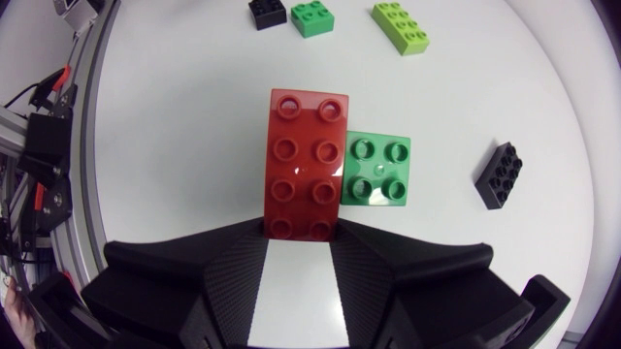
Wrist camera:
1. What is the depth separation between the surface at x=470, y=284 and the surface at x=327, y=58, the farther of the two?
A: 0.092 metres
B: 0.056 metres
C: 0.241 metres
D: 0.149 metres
D
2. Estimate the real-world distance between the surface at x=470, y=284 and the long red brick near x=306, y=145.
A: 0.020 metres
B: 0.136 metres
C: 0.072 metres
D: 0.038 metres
C
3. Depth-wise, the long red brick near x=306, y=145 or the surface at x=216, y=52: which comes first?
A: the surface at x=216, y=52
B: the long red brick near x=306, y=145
B
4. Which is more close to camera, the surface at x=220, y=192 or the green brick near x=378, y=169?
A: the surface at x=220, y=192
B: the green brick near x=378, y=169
B
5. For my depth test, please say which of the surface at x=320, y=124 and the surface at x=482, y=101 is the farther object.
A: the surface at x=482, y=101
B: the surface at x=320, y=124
A
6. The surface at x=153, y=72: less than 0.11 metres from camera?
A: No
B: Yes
A
